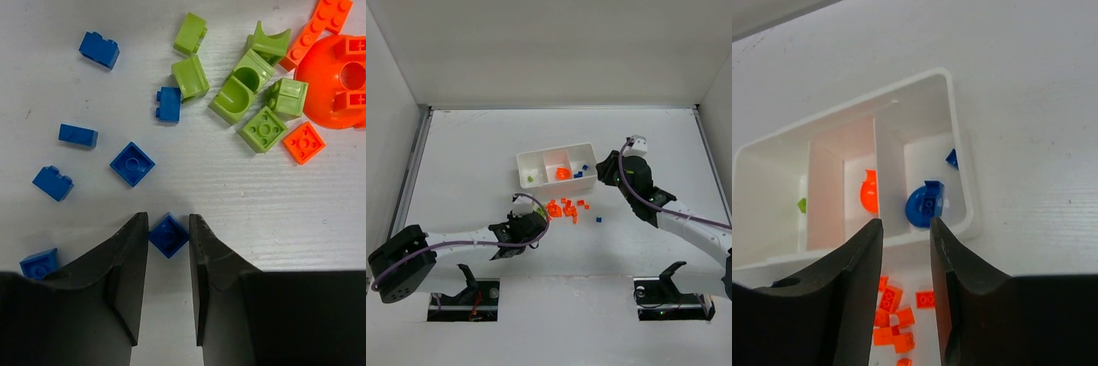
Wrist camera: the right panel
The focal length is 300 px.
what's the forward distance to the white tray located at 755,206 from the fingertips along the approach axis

12.6 cm from the fingertips.

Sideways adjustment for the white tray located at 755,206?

About 18.3 cm left.

